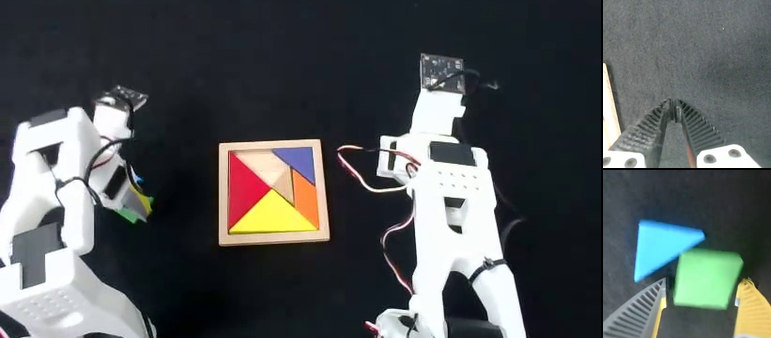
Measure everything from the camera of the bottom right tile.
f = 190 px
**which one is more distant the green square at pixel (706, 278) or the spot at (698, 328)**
spot at (698, 328)

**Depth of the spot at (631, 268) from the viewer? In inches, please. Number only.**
4.2

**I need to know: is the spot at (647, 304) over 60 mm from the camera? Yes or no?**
Yes.

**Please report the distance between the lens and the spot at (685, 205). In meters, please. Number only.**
0.094

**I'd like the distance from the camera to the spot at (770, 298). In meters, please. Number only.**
0.127

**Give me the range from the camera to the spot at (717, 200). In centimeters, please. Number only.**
9.4

